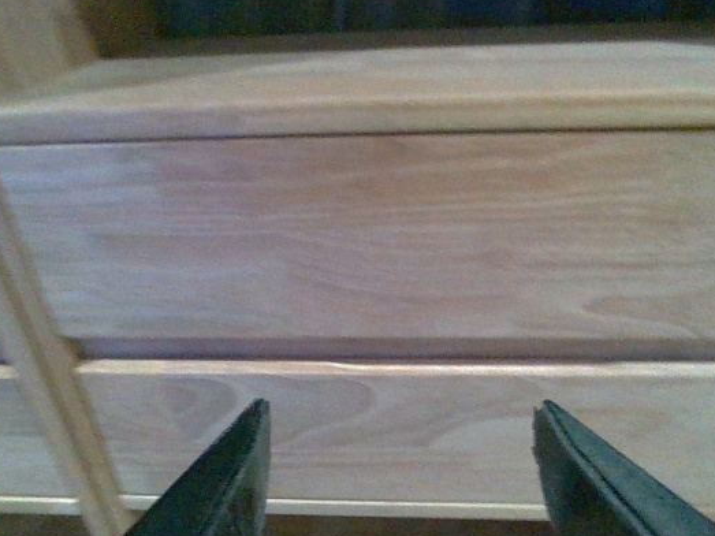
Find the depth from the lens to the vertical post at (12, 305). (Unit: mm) 343 mm.
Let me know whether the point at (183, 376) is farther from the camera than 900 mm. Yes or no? No.
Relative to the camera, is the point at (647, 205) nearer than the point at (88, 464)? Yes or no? Yes.
